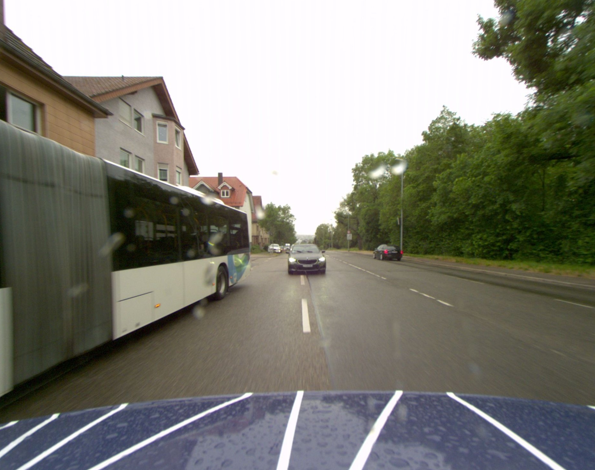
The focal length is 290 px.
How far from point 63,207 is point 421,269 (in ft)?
59.9

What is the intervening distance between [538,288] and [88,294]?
13892mm

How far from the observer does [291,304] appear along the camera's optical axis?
25.4 feet

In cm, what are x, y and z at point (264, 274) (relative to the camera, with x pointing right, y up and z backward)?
(-172, -215, -1576)

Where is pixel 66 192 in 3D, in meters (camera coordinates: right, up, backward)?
(-2.66, 0.48, -3.44)

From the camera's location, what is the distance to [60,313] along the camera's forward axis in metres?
3.21

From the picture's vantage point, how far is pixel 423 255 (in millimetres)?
31245

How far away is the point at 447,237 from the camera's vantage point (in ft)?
89.1

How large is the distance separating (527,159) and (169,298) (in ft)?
59.7

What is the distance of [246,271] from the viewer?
10675mm

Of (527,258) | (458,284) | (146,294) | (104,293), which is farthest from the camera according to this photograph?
(527,258)

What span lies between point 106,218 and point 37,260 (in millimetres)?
1040

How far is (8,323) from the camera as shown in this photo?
8.65 feet

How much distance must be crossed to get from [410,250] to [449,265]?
1345cm

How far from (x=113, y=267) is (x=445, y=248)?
28.8 meters

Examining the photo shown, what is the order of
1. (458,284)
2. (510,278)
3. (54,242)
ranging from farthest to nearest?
(510,278), (458,284), (54,242)

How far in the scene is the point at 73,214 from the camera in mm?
3471

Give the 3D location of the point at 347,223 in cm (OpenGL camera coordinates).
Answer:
(1349, 289, -7774)

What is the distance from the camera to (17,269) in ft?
9.07

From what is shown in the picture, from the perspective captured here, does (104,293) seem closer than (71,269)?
No

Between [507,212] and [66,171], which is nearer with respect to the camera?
[66,171]

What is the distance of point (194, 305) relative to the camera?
6387 millimetres

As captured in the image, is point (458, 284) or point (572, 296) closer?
point (572, 296)
